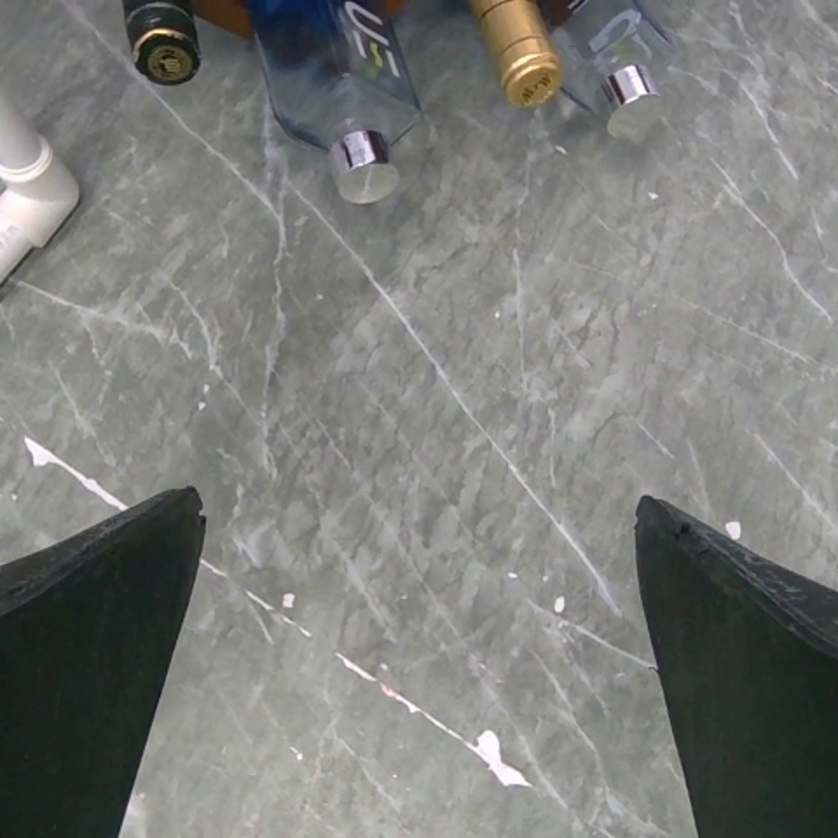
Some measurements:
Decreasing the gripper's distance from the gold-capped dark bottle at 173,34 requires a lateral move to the left.
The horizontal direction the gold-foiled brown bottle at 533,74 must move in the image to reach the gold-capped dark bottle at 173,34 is left.
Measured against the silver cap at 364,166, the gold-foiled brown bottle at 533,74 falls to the right in the image.
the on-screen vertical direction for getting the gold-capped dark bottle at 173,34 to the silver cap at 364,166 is down
